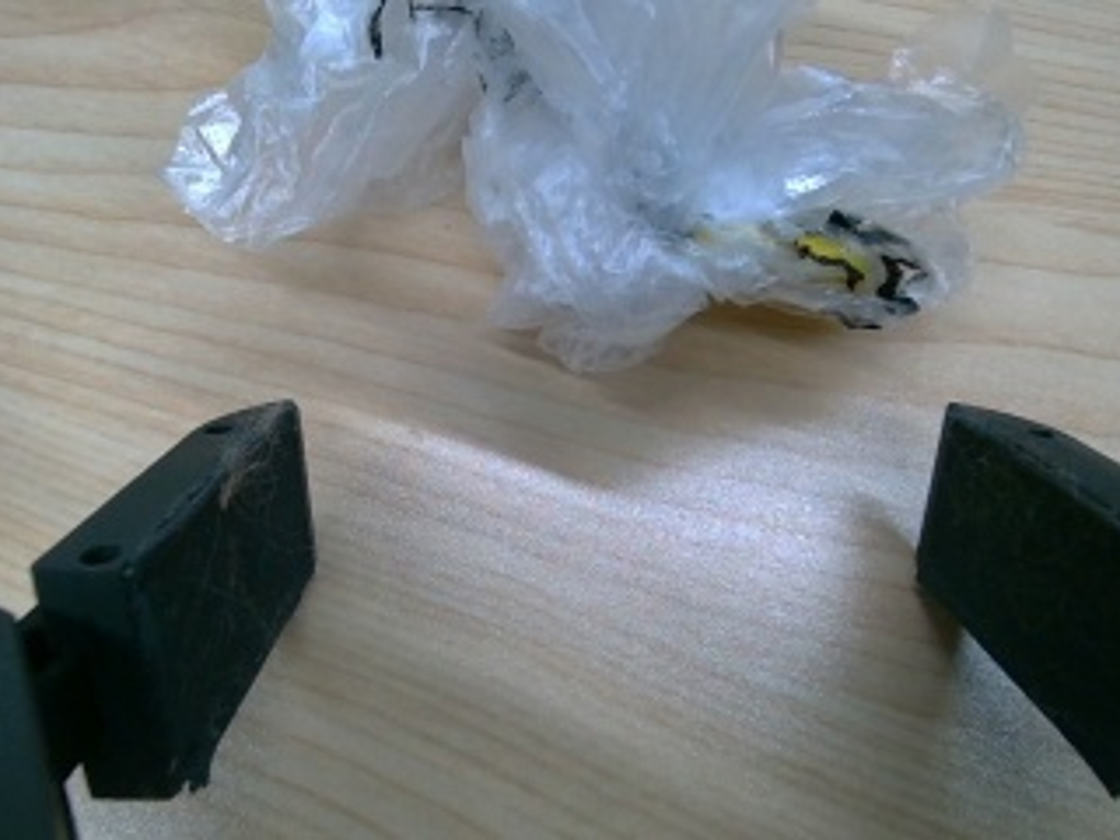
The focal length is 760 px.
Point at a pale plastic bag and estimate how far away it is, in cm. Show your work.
Position in the image: (694, 176)
Edge pixels: (173, 185), (999, 185)
Span in pixels = 999 - 173 = 826 px
Actual span ~ 10.7 cm
Distance from the camera = focal length * actual span / span in pixels = 760 * 10.7 / 826 = 9.8 cm
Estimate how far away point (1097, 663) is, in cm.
6.6
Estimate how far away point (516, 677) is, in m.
0.093
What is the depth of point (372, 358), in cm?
11.4
